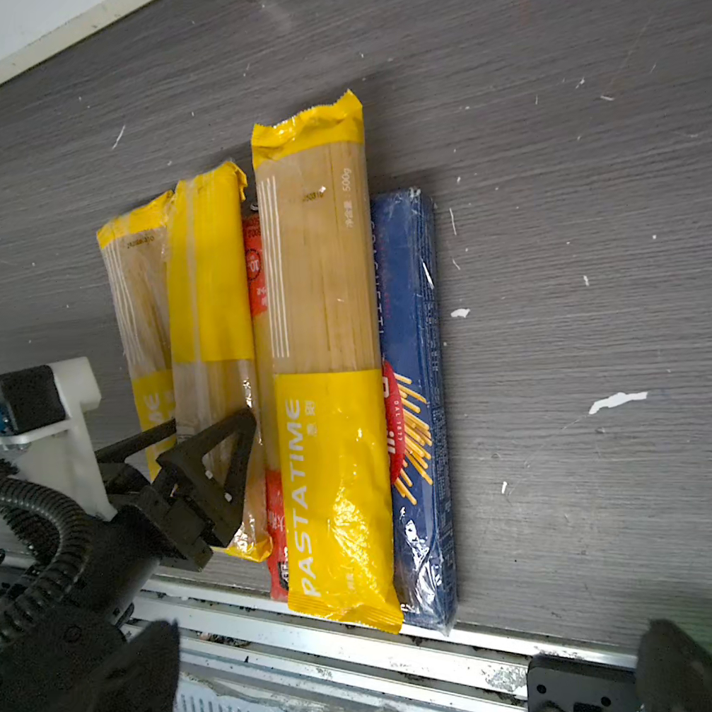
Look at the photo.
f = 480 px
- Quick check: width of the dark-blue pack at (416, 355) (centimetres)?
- 3.8 cm.
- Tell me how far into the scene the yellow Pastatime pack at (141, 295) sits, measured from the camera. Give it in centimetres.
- 39.4 cm.
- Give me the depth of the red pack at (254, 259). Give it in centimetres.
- 35.1 cm.
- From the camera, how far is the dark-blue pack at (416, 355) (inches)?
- 12.1 in.
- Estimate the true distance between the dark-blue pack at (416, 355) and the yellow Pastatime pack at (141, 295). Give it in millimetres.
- 250 mm.
